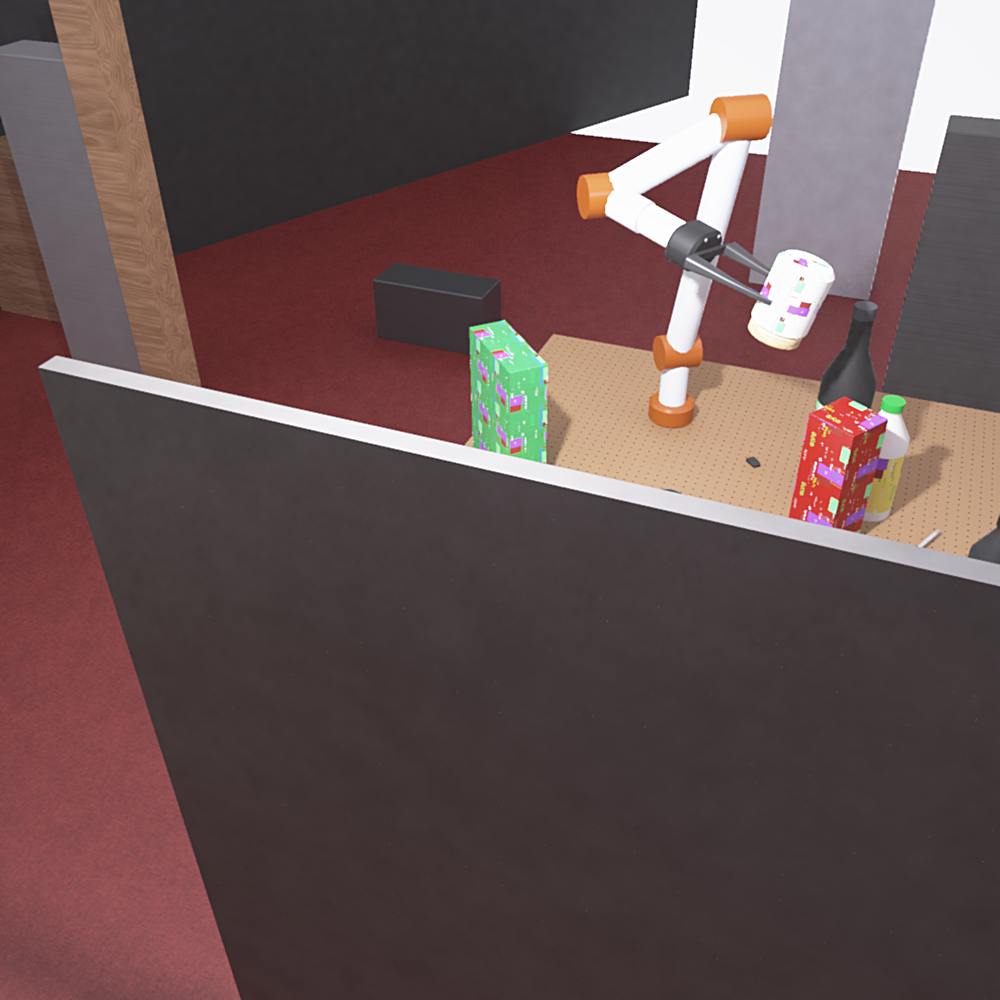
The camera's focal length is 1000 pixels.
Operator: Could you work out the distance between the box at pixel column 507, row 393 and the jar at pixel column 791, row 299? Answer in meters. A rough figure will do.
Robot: That's roughly 0.4 m.
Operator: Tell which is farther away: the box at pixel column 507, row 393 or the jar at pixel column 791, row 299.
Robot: The box, it's more distant.
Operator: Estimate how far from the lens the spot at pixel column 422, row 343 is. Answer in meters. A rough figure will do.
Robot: 3.6 m or so.
